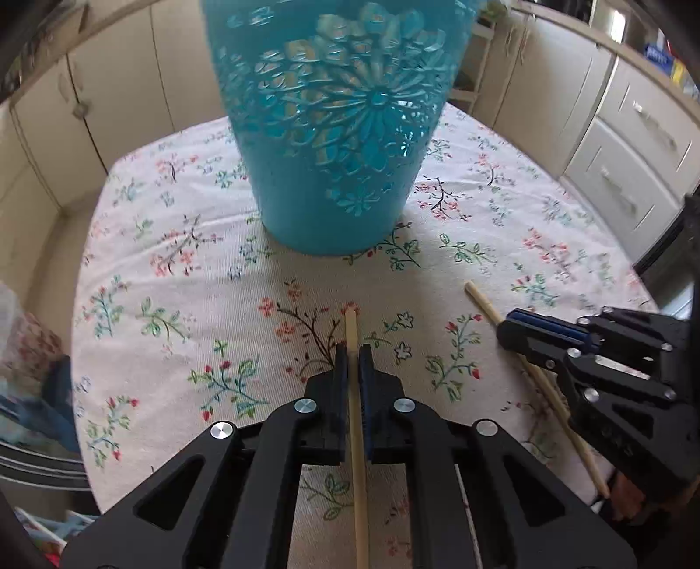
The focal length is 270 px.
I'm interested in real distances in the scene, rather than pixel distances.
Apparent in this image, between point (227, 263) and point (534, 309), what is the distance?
0.203 meters

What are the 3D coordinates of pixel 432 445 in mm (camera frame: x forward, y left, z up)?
(61, -23, -44)

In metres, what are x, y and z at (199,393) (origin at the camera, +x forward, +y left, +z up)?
(0.111, 0.074, -0.054)

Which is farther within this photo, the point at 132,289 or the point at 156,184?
the point at 156,184

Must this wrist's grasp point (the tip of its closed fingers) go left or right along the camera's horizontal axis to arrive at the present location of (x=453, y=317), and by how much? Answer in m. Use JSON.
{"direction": "right", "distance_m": 0.061}

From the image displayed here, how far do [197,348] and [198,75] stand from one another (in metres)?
0.991

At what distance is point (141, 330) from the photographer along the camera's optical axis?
0.405 ft

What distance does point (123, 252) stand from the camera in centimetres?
15.1

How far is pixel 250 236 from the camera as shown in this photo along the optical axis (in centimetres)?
16.8

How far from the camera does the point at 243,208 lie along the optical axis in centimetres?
18.1

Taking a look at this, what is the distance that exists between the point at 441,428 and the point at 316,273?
0.111 metres

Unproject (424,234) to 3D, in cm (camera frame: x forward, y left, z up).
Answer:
(17.8, -5.3, 3.4)

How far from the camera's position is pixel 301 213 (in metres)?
0.134

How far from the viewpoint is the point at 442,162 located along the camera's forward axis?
9.29 inches

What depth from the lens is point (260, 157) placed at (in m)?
0.110

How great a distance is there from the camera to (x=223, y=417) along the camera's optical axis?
107 millimetres

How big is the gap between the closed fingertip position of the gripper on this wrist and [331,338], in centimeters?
1.2

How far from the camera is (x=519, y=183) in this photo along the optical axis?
233 mm

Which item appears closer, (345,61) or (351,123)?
(345,61)

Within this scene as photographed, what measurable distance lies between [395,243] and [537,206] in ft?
0.567

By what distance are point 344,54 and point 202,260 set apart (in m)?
0.142

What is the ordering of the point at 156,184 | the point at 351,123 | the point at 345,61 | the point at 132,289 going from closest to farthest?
the point at 345,61 → the point at 351,123 → the point at 132,289 → the point at 156,184

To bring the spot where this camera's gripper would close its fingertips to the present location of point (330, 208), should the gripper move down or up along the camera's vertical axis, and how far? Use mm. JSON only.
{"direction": "up", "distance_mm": 72}

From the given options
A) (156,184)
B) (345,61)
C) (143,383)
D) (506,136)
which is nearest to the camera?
(345,61)

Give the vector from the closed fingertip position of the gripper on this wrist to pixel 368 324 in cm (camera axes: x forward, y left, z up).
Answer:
(1.0, -1.1, 1.3)

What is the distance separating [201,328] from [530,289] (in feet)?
0.695

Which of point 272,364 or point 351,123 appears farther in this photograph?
point 272,364
